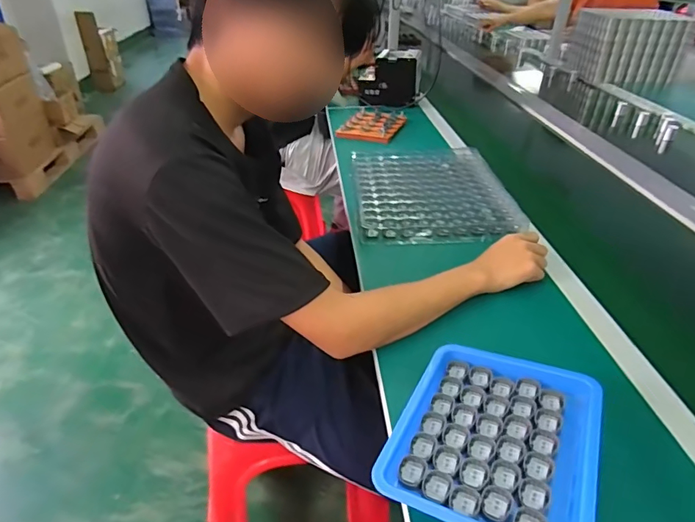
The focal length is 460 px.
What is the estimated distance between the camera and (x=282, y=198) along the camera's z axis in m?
0.861

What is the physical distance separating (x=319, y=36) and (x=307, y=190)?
98.4 cm

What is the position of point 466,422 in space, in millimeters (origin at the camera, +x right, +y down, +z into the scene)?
(121, 164, 470)

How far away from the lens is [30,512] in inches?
43.99

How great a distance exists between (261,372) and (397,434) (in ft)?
1.100

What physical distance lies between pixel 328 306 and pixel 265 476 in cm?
83.8

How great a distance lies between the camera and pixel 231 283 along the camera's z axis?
1.783 ft

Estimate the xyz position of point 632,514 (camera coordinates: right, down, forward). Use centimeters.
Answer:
(31.8, 28.2, 51.6)

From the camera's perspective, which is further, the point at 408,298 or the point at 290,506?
the point at 290,506

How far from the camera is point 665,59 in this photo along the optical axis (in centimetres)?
165.8

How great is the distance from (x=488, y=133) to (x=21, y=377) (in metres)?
2.244

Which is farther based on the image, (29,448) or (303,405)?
(29,448)

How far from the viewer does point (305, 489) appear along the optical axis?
1149 millimetres

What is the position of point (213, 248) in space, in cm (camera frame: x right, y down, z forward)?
(-15.4, -1.5, 53.3)

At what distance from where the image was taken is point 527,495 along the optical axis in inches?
15.67

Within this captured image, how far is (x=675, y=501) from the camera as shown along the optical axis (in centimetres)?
48.2

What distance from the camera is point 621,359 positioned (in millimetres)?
594

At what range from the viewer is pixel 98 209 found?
0.585m

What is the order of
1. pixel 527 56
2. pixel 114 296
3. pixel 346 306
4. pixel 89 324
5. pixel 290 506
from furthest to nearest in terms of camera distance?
pixel 527 56, pixel 89 324, pixel 290 506, pixel 114 296, pixel 346 306

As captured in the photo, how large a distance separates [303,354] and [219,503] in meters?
0.365

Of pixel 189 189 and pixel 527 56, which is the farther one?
pixel 527 56

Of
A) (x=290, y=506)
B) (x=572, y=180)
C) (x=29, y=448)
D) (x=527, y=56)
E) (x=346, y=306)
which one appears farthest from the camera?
(x=527, y=56)

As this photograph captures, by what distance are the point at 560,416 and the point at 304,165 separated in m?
1.206
